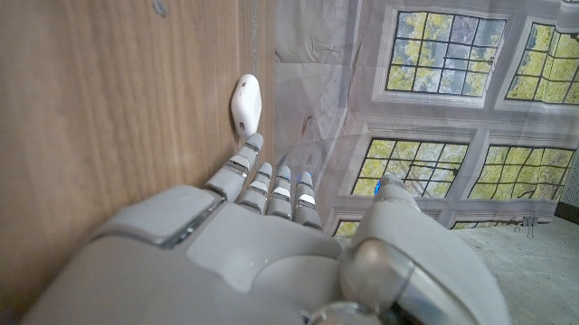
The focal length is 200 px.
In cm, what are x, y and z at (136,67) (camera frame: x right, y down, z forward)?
(-6.1, -3.7, 7.9)

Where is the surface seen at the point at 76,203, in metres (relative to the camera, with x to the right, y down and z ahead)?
(-0.063, 0.009, 0.059)

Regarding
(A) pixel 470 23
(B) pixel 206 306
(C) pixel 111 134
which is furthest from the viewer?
(A) pixel 470 23

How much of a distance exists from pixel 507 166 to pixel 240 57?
803 mm

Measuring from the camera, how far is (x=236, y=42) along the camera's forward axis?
0.654ft

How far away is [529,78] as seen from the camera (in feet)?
1.74

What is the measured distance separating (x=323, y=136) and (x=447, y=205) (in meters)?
0.45

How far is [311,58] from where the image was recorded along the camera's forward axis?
1.687 feet

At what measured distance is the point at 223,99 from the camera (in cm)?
17.3

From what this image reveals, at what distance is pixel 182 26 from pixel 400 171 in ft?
1.99

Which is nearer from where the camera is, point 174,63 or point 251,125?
point 174,63

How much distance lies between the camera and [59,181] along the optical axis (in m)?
0.05

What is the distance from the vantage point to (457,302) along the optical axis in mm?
45

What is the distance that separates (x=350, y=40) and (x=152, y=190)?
0.55 m

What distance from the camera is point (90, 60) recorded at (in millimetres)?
62

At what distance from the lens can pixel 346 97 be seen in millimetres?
530

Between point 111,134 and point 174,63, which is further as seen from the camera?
point 174,63
